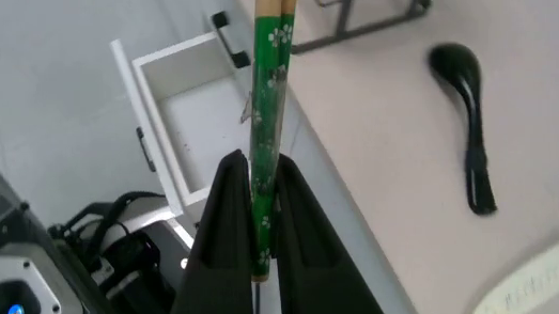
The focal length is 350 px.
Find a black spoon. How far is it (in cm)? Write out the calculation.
Position in the image: (453, 63)
Edge pixels: (448, 44), (495, 210)
Size in the image = sqrt((495 - 448)**2 + (210 - 44)**2) = 173 px
Actual size ~ 15.7 cm
Distance from the camera = focal length * actual size / size in the image = 350 * 15.7 / 173 = 31.8 cm
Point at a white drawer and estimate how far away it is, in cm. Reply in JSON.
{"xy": [187, 96], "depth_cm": 81.0}
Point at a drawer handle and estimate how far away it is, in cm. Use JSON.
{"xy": [239, 58], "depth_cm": 51.8}
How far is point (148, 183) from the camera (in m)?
1.139
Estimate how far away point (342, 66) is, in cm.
34.1
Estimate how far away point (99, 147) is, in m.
1.203
